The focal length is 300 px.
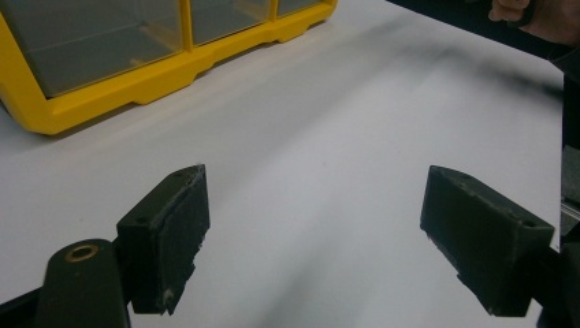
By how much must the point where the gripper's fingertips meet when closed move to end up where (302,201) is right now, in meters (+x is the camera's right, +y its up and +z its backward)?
(-0.001, -0.019, -0.095)

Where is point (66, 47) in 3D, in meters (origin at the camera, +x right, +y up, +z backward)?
(-0.144, 0.075, -0.189)

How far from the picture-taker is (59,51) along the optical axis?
7.36 inches

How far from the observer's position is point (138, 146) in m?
0.22

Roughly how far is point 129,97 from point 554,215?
1.167 feet

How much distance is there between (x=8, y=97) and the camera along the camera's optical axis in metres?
0.17

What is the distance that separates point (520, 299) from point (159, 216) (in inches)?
3.37

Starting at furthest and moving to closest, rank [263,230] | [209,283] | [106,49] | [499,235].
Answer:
[106,49], [263,230], [209,283], [499,235]

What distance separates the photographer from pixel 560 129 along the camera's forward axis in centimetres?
33.6

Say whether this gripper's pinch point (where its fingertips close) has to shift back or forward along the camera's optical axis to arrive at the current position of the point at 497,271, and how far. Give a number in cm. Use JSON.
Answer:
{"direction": "back", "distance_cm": 4.4}

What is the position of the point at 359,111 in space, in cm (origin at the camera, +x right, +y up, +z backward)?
(6.8, 5.2, -29.3)

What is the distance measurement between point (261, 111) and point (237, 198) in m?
0.10

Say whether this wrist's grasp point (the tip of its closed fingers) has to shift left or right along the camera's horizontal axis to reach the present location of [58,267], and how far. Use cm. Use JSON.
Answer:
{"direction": "left", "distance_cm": 5.5}

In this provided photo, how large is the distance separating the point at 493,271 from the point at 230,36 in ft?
0.99

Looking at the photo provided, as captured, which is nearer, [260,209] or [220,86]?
[260,209]

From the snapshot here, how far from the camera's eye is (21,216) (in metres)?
0.17

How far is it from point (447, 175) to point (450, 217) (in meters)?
0.01

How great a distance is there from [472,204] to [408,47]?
15.91 inches

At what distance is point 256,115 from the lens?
26.3 centimetres

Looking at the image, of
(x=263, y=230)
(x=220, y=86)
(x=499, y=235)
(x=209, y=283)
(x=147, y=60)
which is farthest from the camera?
(x=220, y=86)

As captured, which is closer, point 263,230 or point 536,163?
point 263,230

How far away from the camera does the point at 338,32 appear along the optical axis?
0.41 m

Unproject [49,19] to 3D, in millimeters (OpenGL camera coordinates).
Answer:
(-140, 85, -172)

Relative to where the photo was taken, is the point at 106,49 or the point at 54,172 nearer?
the point at 54,172

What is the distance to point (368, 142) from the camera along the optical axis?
263mm

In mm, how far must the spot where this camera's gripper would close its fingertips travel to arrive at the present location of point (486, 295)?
62

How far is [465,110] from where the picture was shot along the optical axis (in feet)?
1.08
